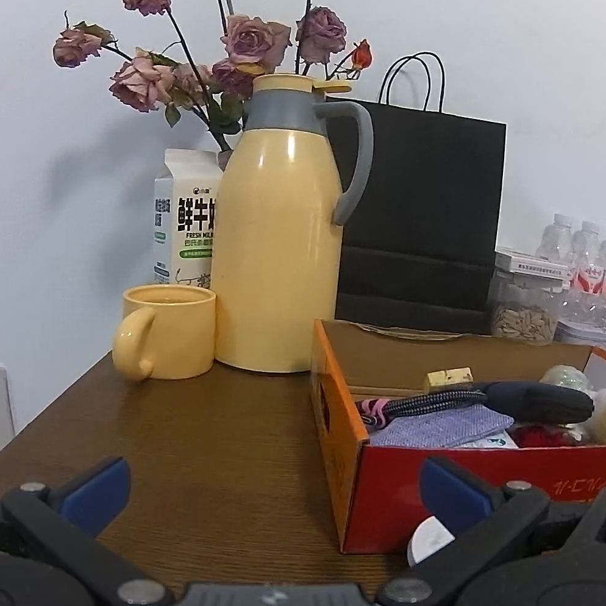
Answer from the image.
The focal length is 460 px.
How wide does the yellow thermos jug at pixel column 284, row 210 measure in millimeters? Answer: Approx. 132 millimetres
Let me know the depth of the red cardboard box at pixel column 358, row 361. (Unit: millimeters) Answer: Approx. 430 millimetres
How far apart, point to point, are the red cardboard box at pixel column 358, row 361 and the yellow thermos jug at pixel column 284, row 210 in millimeters? Answer: Approx. 162 millimetres
